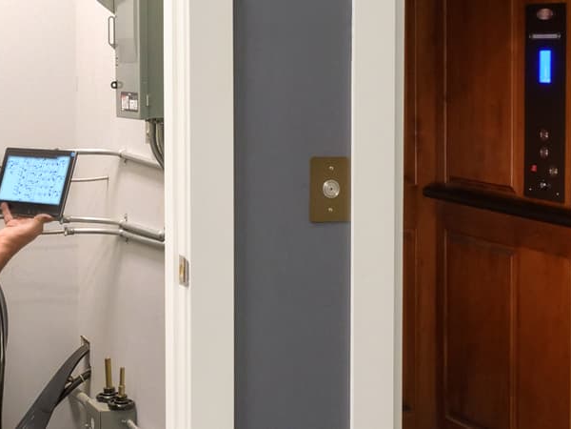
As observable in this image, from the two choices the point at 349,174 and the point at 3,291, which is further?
the point at 3,291

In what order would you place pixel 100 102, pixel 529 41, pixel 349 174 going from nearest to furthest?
pixel 349 174, pixel 529 41, pixel 100 102

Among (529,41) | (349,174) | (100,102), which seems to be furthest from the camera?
(100,102)

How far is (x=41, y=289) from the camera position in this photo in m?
4.88

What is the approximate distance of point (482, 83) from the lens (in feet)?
12.7

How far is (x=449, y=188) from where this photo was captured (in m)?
4.10

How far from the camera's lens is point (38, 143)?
4730 mm

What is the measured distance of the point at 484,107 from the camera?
388 cm

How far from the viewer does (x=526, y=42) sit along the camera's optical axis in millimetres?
3611

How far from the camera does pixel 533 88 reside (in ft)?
11.8

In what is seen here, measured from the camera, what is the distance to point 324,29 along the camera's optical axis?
2.07 m

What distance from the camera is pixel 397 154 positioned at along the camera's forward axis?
6.96ft

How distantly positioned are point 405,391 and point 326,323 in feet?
7.43

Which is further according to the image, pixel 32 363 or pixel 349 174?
pixel 32 363

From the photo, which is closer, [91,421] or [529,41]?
[529,41]

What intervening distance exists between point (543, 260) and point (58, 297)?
85.3 inches

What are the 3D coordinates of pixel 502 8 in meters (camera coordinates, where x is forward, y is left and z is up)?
(3.74, -0.67, 0.64)

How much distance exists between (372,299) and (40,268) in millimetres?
2954

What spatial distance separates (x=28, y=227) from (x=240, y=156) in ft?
3.15

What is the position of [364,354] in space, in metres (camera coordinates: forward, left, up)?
(2.16, -0.14, -0.25)

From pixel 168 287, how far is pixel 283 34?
0.51m

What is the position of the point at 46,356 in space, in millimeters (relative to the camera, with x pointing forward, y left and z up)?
(4949, 1019, -604)

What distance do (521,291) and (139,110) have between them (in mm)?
1327
